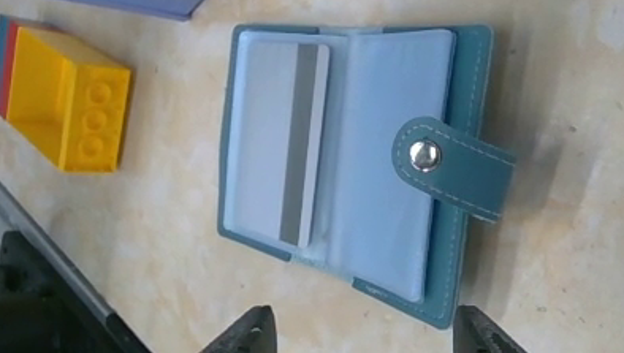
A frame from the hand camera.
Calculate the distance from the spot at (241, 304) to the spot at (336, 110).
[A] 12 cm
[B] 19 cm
A

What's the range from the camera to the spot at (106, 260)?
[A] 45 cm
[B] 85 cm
A

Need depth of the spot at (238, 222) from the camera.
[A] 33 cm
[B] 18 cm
A

